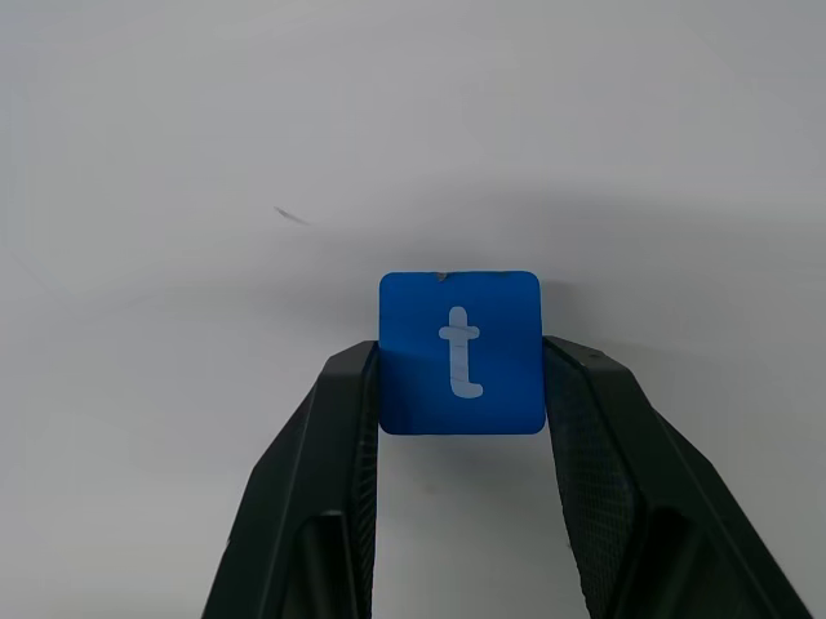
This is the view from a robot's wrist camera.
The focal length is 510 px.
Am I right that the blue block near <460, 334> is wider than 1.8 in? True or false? False.
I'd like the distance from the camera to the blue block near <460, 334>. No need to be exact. 9 cm.
